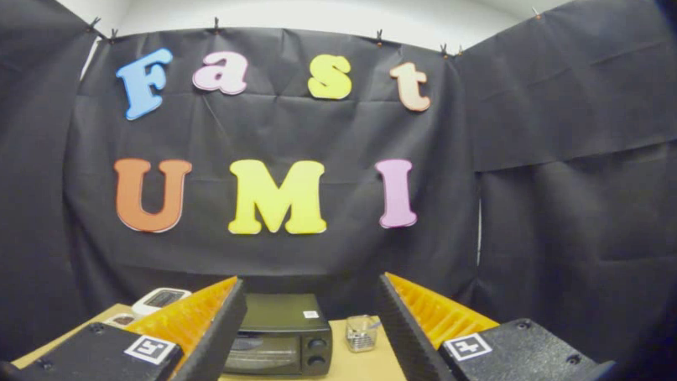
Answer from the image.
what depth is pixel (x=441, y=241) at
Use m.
1.08
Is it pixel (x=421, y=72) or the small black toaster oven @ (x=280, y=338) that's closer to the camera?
small black toaster oven @ (x=280, y=338)
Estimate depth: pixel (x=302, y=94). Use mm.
1099
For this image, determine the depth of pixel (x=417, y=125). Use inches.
46
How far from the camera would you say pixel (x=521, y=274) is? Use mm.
854
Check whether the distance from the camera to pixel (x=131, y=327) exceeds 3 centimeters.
yes
